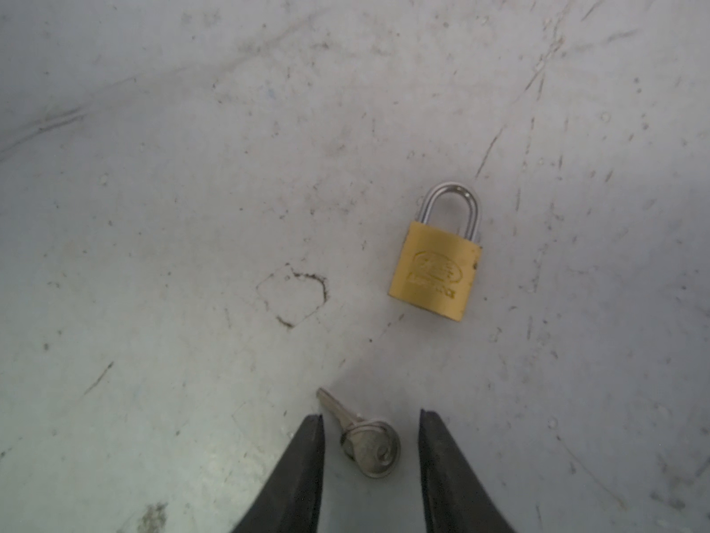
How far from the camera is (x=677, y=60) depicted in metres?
0.104

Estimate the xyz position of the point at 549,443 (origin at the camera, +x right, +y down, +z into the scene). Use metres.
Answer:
(0.063, 0.054, 0.096)

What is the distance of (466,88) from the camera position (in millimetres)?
109

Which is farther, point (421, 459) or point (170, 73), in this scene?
point (170, 73)

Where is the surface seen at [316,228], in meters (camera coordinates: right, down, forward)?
(-0.014, -0.013, 0.108)

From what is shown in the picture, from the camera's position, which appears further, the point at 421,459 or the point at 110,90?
the point at 110,90

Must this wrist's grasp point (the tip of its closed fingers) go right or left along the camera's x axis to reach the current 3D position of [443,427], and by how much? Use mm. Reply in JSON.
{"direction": "right", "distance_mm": 22}

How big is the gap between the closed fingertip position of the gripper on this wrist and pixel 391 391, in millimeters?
14

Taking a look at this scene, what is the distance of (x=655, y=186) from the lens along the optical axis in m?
0.101

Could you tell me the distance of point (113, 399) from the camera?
0.108 m

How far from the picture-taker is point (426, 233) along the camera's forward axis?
9.5 centimetres

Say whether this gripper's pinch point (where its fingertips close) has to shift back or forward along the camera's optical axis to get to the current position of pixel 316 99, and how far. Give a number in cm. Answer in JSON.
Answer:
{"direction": "forward", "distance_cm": 1.7}

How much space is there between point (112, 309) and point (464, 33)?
0.162 metres

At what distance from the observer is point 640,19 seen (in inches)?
4.20

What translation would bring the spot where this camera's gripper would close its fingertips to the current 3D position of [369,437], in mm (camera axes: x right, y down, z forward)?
(2, 5, 4)

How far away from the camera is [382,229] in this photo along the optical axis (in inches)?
4.19

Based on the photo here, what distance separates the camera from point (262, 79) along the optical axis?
115mm

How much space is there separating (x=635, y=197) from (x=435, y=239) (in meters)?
0.075

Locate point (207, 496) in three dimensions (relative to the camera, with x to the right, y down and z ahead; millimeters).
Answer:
(-48, 70, 102)

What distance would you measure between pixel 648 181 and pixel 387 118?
0.096 m

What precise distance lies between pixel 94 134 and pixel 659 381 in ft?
0.716

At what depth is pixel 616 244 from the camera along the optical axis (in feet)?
0.328

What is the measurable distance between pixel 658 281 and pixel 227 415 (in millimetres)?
153

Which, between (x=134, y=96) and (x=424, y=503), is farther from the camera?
(x=134, y=96)

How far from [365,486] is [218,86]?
14.5 centimetres
